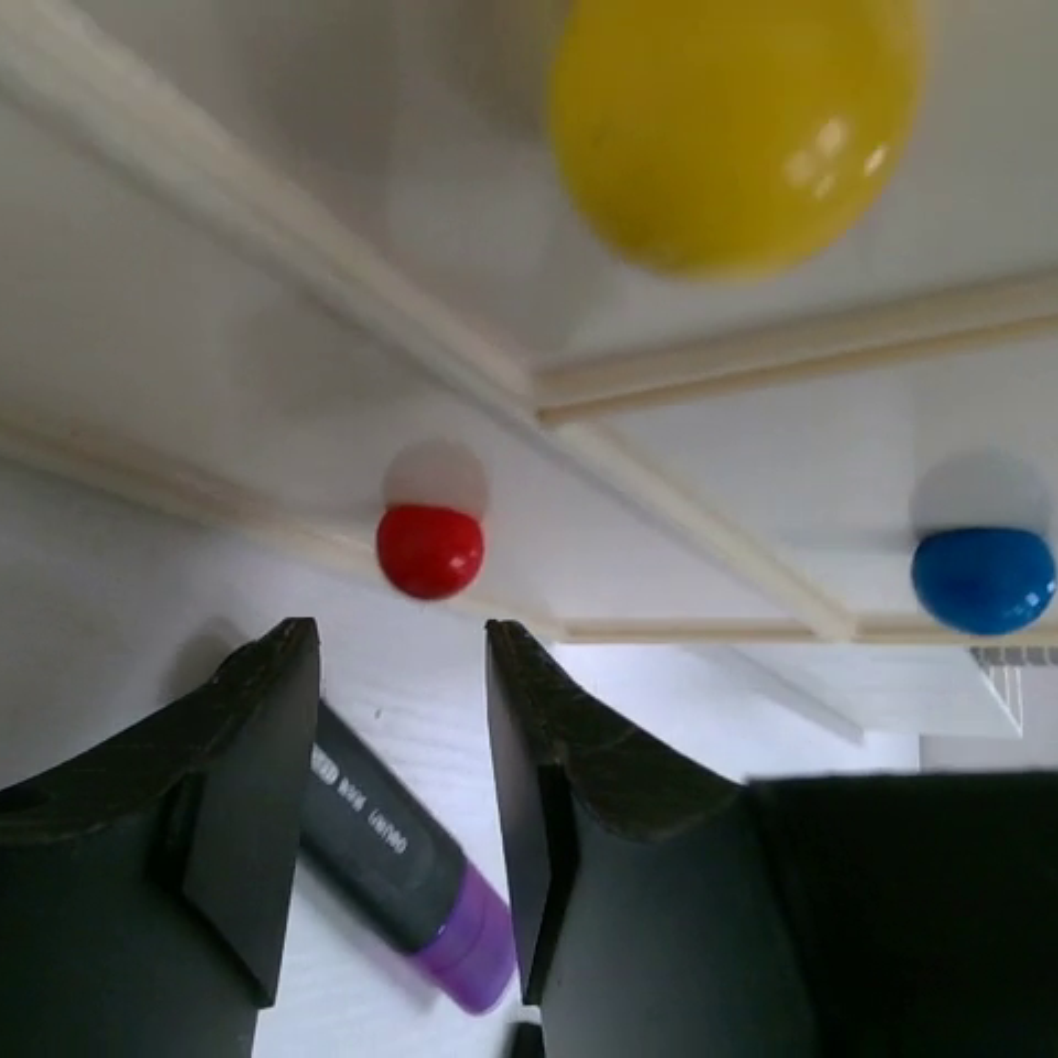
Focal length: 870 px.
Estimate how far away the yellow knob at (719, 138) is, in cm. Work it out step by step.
Real size ≈ 1.9 cm
Endpoints: (549, 138), (909, 138)
Apparent size = 909 − 549 = 360 px
Distance = focal length × real size / apparent size = 870 × 1.9 / 360 = 4.6 cm
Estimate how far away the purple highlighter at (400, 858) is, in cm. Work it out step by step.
Real size ≈ 2.5 cm
Endpoints: (353, 903), (439, 823)
Apparent size = √((439 − 353)² + (903 − 823)²) = 117 px
Distance = focal length × real size / apparent size = 870 × 2.5 / 117 = 18.6 cm
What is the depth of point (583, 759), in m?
0.084
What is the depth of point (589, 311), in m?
0.076
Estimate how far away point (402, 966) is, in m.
0.194
